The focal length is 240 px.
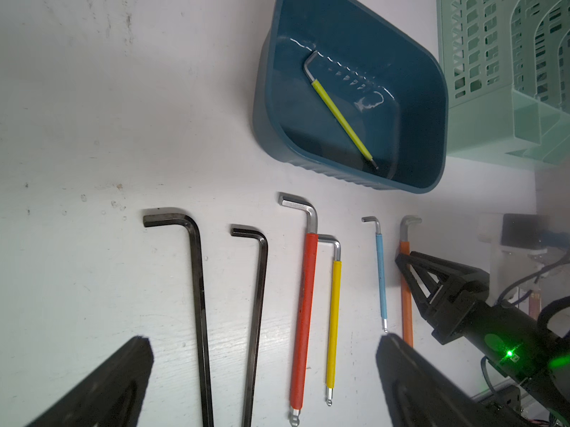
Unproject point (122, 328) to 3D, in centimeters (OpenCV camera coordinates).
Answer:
(-14.0, 9.3, 19.6)

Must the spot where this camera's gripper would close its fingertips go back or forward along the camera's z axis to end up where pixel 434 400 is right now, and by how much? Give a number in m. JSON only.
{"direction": "back", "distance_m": 0.025}

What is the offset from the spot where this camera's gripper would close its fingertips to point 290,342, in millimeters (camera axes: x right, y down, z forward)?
(13, 87, 180)

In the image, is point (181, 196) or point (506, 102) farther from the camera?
point (506, 102)

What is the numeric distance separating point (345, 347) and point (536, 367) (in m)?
0.173

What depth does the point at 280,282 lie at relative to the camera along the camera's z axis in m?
0.271

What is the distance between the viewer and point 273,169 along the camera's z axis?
270 mm

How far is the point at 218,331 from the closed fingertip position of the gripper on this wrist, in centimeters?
16.4

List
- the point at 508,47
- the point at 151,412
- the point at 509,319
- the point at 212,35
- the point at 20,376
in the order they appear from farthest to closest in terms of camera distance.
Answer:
the point at 508,47 → the point at 509,319 → the point at 212,35 → the point at 151,412 → the point at 20,376

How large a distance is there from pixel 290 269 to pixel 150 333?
0.150 meters

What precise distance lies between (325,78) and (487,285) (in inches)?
11.49

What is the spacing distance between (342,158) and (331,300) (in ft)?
0.552

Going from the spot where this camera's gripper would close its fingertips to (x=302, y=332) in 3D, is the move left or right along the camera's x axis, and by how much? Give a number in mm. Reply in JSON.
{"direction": "right", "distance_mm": 26}

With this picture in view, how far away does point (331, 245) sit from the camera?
1.006ft

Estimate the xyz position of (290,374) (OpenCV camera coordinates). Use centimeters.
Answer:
(0.5, 17.0, 27.3)

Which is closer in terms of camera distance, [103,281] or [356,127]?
[103,281]

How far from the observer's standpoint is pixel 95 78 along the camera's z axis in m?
0.192

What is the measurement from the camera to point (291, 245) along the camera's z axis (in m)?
0.279

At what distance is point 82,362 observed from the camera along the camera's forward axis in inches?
7.18

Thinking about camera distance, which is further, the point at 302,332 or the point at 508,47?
the point at 508,47

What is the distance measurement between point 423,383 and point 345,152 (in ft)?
0.899

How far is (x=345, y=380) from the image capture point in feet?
1.019

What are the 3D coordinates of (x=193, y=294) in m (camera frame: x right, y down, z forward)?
(-0.088, 0.072, 0.223)

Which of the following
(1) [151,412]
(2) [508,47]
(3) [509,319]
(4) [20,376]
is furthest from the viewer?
(2) [508,47]

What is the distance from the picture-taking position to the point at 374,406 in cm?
33.2

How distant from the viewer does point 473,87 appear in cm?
39.4

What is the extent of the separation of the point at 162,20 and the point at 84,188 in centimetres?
16.6
